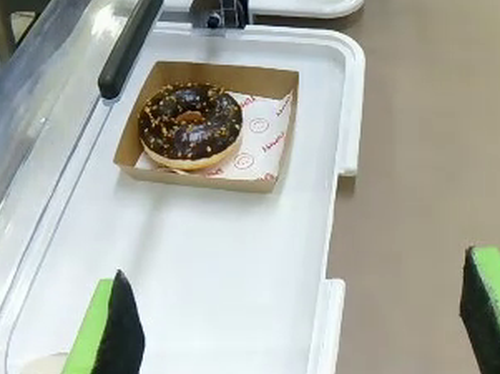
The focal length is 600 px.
Is the breadth of the chocolate donut seen at x=191, y=120 smaller than 5 inches? Return JSON. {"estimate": true}
